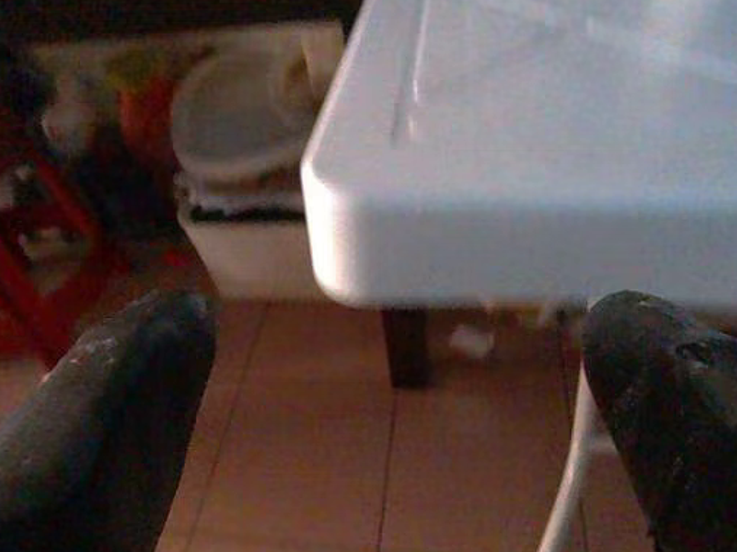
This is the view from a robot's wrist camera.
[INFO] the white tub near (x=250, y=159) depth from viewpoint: 950 mm
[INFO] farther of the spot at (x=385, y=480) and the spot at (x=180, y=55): The spot at (x=180, y=55)
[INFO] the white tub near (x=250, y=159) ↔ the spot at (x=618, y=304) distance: 903 mm
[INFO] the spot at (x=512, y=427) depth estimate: 861 mm
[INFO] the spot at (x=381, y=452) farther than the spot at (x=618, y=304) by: 763 mm
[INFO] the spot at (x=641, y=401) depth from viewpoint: 83 mm
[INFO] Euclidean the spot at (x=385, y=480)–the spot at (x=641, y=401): 802 mm
